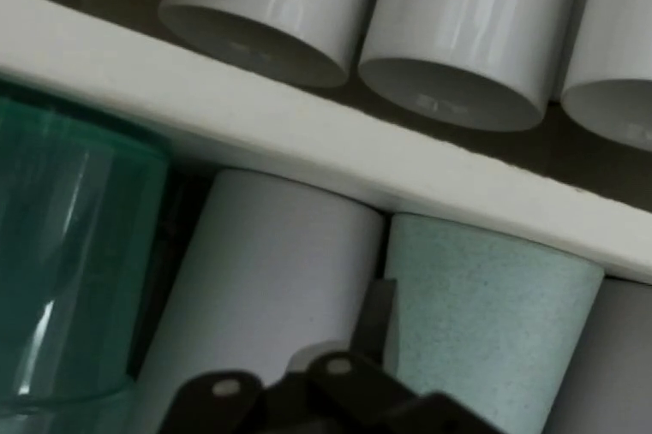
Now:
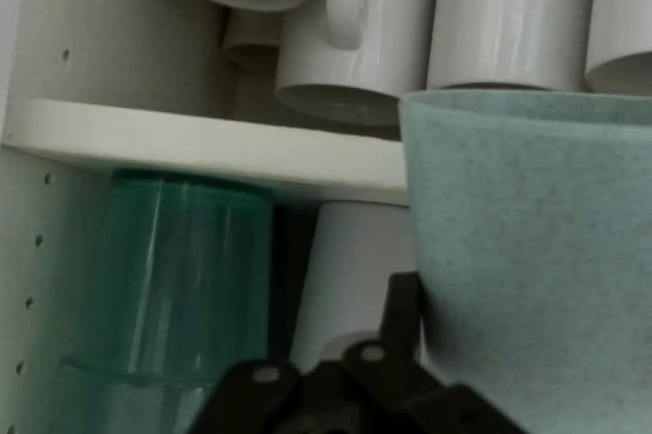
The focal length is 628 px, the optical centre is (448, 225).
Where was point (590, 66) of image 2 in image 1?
[574, 80]
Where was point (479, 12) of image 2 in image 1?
out of view
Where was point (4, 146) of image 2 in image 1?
out of view
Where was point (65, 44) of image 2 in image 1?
out of view
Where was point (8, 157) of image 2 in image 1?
out of view
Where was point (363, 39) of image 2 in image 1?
out of view
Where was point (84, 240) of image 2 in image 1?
out of view
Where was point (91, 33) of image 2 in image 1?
out of view
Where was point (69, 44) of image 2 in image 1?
out of view
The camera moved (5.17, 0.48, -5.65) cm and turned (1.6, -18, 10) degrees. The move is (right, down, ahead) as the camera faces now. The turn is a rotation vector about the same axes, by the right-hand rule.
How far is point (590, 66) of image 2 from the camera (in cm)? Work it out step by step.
Match in image 1: (574, 80)
Lens distortion: small
With the camera's turn undone = (574, 80) rotated by (-1.6, 18, -10) degrees = (768, 42)
Parallax in x = 768 - 590 = 178 px
Pixels from centre = 768 - 448 = 320 px
Depth = (focal length * move right - pixels from centre * move ahead) / parallax = (628 * 5.17 - 320 * (-5.65)) / 178 = (3246.76 - (-1808)) / 178 = 5054.76 / 178 = 28.4 cm
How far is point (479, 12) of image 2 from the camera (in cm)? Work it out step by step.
Match in image 1: out of view, so can't triangulate
Depth ≈ 33.6 cm
